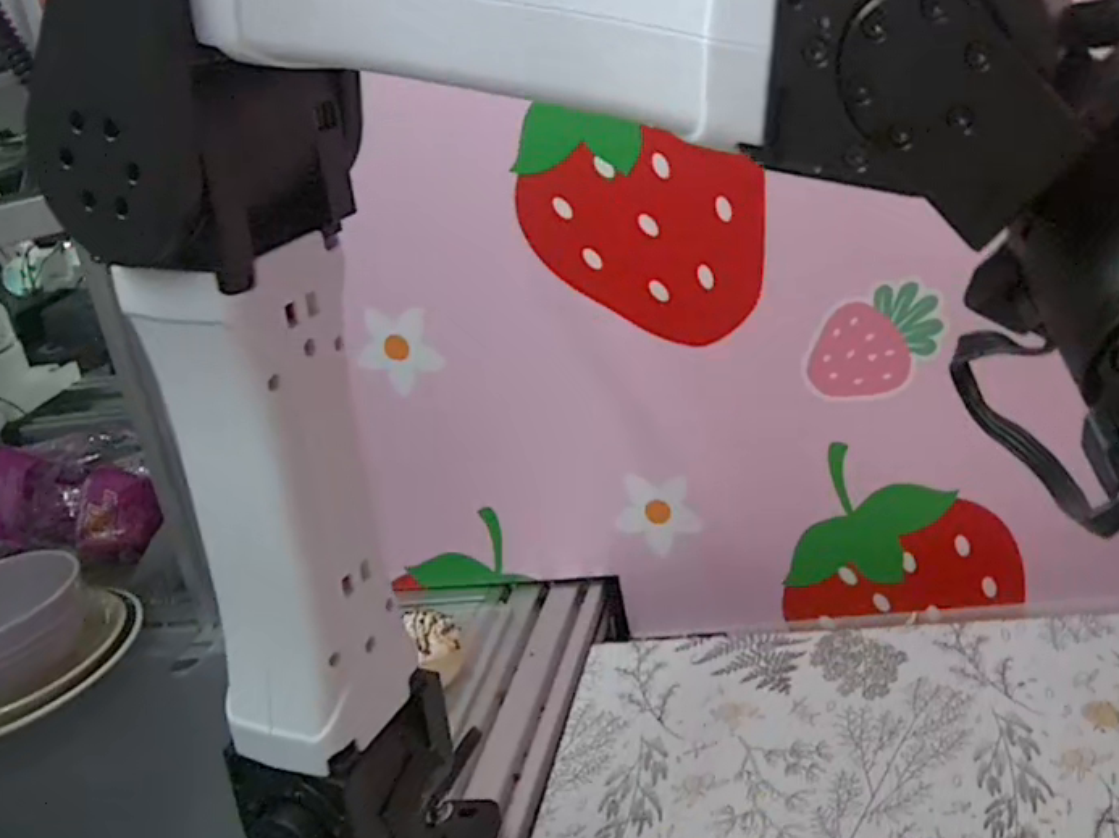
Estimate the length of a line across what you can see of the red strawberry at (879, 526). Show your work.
Physical size ≈ 13.1 cm
Edges: (804, 532), (998, 519)
Apparent size = √((998 - 804)² + (532 - 519)²) = 194 px
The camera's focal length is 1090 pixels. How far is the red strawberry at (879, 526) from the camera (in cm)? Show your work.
Distance from the camera = focal length · physical size / apparent size = 1090 · 13.1 / 194 = 73.6 cm
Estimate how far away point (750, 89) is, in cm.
25.9
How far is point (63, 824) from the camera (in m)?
0.640
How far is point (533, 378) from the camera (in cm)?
74.6
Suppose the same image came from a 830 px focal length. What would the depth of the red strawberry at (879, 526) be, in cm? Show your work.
Distance from the camera = focal length · physical size / apparent size = 830 · 13.1 / 194 = 56.0 cm
